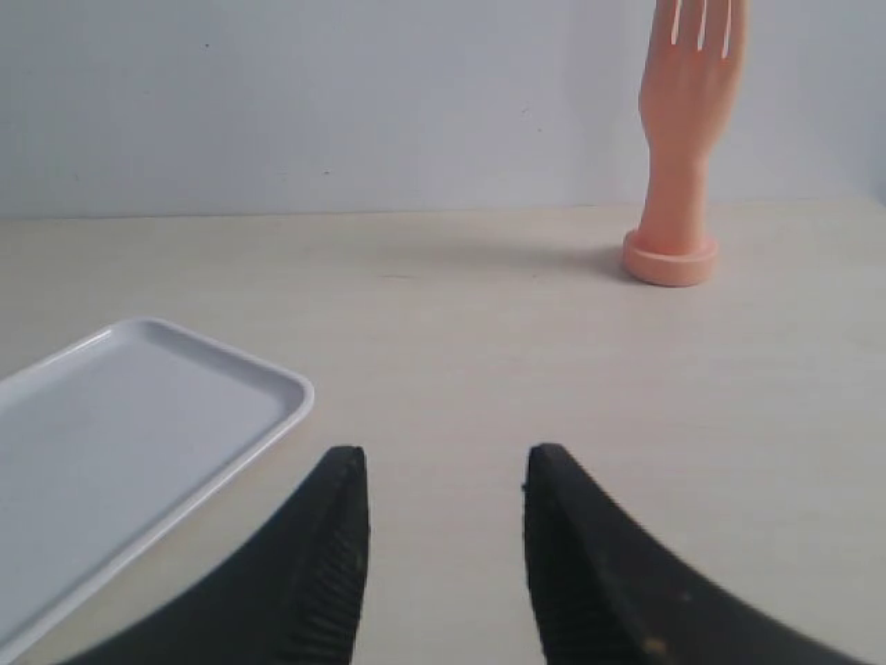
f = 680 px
the tray located at (126, 431) lateral offset from jaws (metres; positive means right): -0.187
the tray located at (126, 431) forward offset from the fingertips along the gripper's axis (metres): 0.262
